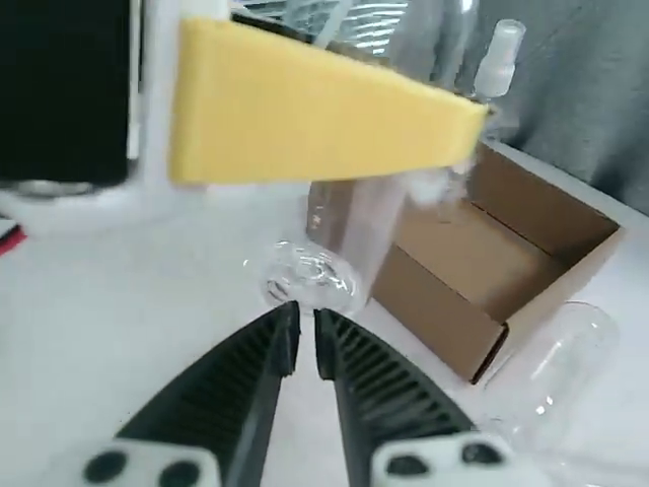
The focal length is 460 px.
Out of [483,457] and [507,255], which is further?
[507,255]

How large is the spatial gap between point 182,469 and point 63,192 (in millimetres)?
46

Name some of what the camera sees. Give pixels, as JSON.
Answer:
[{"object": "table", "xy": [307, 334]}]

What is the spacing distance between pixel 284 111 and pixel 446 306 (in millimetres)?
201

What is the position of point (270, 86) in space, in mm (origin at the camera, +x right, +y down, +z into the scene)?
(-9, -23, 66)

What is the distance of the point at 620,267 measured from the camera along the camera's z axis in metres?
0.363

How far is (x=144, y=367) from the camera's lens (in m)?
0.240

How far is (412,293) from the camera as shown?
0.877ft

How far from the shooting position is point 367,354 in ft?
0.368

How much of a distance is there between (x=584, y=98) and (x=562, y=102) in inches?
0.79

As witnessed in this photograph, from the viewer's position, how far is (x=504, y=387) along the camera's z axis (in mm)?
264

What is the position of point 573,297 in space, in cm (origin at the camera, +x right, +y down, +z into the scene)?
(17.2, 3.9, 32.9)

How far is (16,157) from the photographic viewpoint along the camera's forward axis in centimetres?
6.4

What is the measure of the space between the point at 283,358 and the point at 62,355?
174 millimetres

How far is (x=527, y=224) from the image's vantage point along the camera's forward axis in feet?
1.184

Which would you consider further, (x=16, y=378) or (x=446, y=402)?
(x=16, y=378)

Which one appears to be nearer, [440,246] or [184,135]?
[184,135]

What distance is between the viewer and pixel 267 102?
2.64 inches
